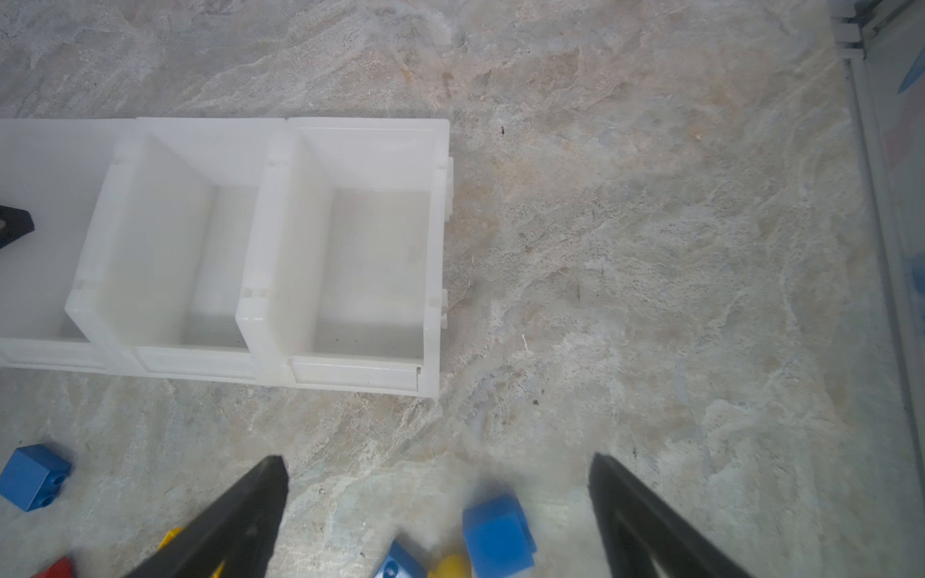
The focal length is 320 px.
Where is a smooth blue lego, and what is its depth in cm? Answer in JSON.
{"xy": [496, 531], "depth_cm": 21.5}
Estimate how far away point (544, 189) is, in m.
0.298
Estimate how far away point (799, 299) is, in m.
0.263
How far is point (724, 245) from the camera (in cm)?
27.7
